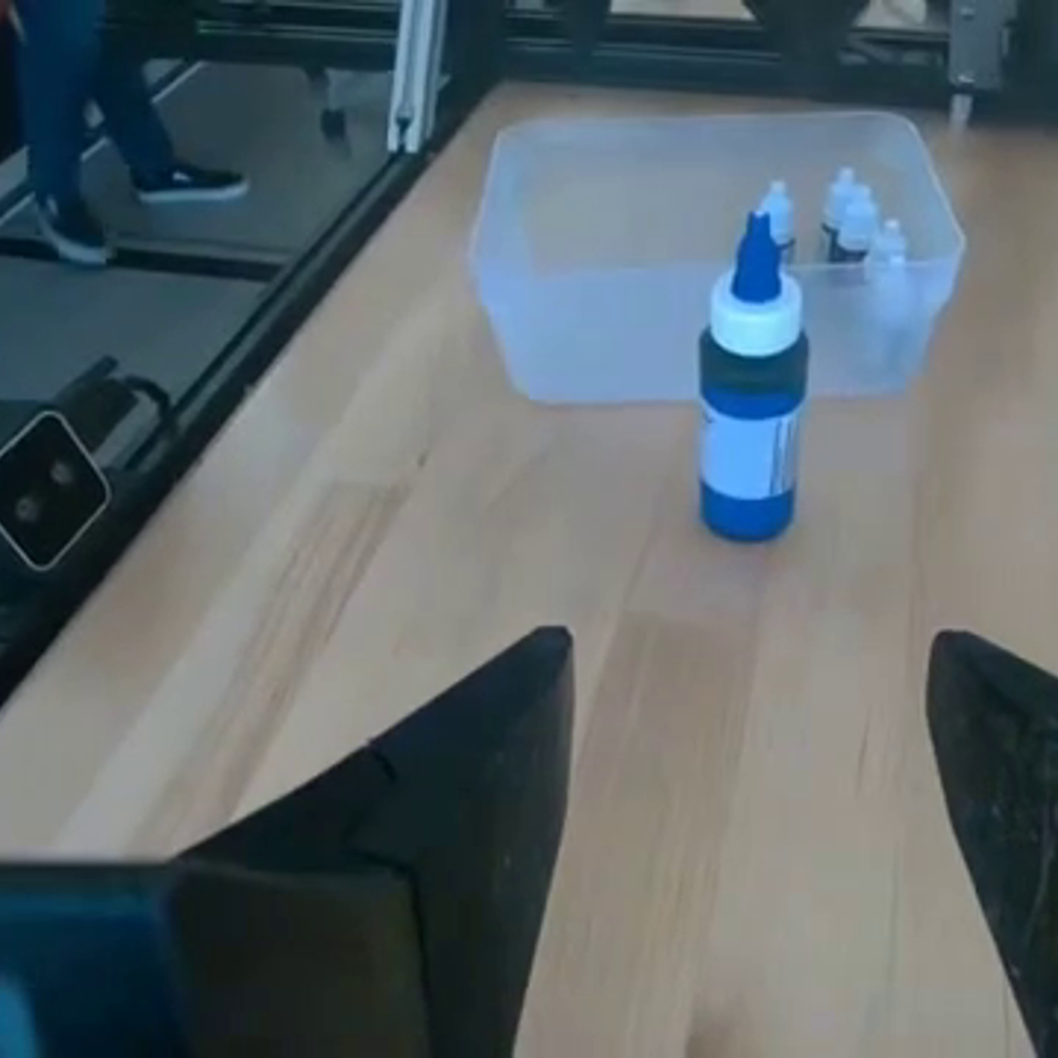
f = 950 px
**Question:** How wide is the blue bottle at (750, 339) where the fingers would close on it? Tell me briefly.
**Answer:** My estimate is 33 mm.

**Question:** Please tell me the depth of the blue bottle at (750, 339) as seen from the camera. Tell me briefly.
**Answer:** It's 283 mm away.

